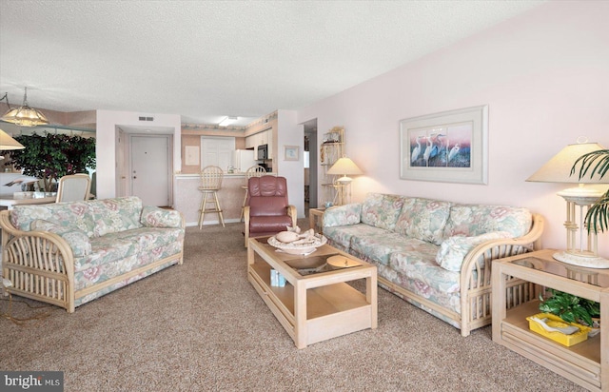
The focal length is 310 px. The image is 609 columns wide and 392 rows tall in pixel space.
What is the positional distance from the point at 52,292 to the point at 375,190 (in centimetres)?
356

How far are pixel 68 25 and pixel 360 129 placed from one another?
11.2 ft

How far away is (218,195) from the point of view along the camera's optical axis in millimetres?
6316

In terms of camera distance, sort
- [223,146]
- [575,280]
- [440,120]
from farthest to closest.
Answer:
1. [223,146]
2. [440,120]
3. [575,280]

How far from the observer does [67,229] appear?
2561mm

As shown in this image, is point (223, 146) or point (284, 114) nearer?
point (284, 114)

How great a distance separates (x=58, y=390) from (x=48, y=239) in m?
1.26

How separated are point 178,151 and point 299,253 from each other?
17.9 feet

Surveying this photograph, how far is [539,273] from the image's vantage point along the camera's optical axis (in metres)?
1.74

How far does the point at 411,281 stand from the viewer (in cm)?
240

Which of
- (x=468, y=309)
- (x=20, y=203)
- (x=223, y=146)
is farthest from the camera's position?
(x=223, y=146)

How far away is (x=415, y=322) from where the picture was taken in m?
2.21

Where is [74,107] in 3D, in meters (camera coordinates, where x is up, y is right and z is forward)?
(1.68, -4.40, 5.94)

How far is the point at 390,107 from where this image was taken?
390cm

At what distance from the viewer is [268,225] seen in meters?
4.07

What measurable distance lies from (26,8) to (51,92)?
3.05m

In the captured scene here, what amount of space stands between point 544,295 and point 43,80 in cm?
609

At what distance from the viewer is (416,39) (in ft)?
9.70

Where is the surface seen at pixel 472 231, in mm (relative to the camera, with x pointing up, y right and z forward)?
(-295, 1391, 2572)

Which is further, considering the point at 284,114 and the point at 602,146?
the point at 284,114

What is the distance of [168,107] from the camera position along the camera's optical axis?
6.02 meters

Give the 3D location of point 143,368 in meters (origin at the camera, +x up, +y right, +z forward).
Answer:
(-0.94, -0.88, 1.69)

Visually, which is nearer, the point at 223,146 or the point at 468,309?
the point at 468,309
